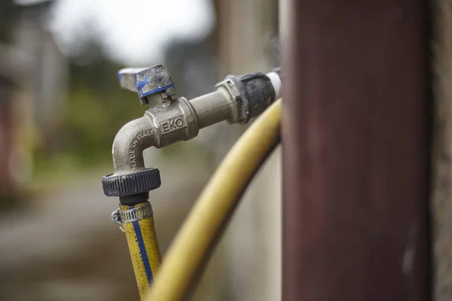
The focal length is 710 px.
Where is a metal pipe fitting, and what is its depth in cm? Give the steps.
Pixel: (178, 120)
Edges: (102, 179), (277, 72)
Size in pixels = sqrt((277 - 102)^2 + (179 - 72)^2) = 205 px
Real size: about 13.2 cm
Depth = focal length * real size / size in pixels = 710 * 13.2 / 205 = 45.7 cm
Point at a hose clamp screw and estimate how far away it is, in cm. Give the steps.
Pixel: (132, 214)
Edges: (111, 219), (151, 209)
Size in pixels = sqrt((151 - 111)^2 + (219 - 209)^2) = 41 px
Real size: about 2.6 cm
Depth = focal length * real size / size in pixels = 710 * 2.6 / 41 = 45.0 cm
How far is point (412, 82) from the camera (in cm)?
34.0
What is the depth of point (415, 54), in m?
0.339
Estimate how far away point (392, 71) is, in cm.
33.7
